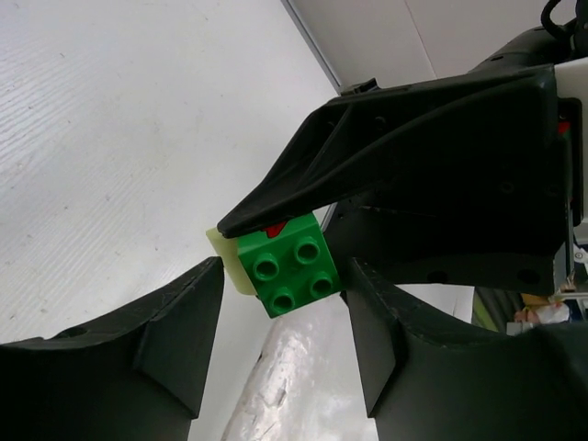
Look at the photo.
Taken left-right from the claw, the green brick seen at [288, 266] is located 0.003 m right.
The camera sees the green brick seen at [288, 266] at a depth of 0.134 m.
